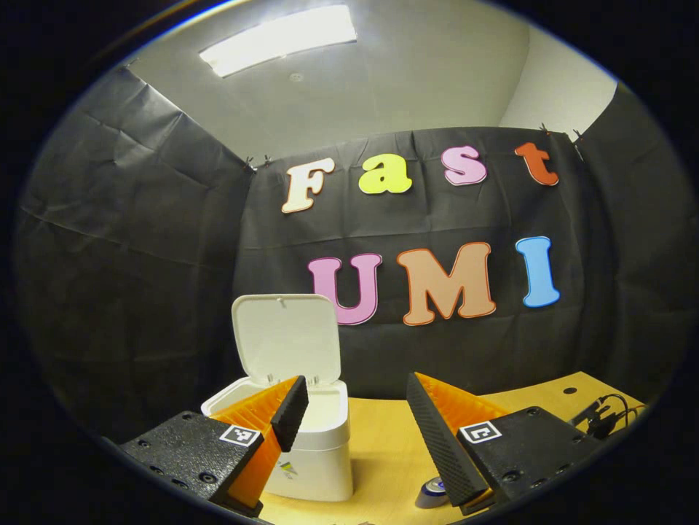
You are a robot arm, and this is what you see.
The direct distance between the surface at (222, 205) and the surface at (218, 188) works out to 3.8 inches.
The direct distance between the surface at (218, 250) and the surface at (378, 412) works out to 37.8 inches.
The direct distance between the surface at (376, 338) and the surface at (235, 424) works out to 32.2 inches.
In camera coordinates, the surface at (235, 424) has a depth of 2.8 inches.
